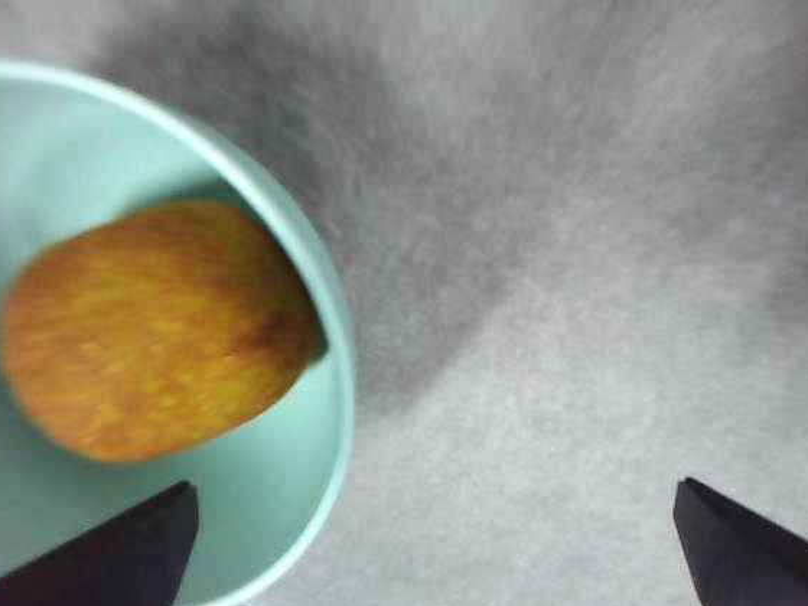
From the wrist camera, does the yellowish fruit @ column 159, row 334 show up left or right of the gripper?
Left.
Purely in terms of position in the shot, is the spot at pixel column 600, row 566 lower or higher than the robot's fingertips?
Lower.
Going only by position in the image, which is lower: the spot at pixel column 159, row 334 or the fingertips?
The fingertips.
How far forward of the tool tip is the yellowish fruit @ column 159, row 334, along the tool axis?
Approximately 2.4 centimeters.
